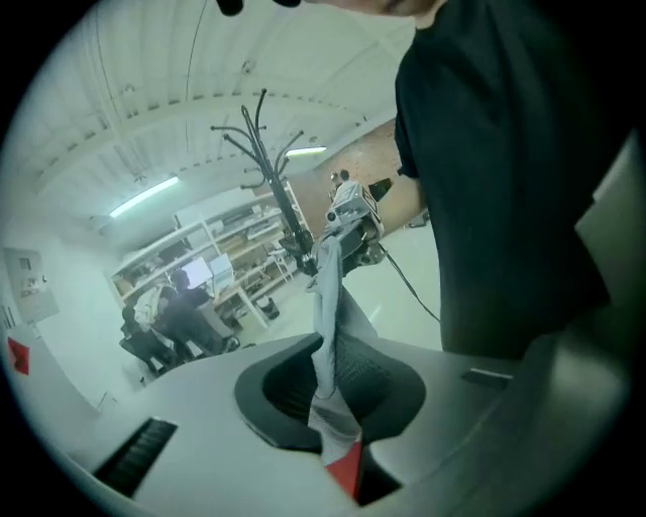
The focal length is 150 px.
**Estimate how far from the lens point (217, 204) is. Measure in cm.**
~303.3 centimeters

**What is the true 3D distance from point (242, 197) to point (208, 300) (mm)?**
~3079 millimeters

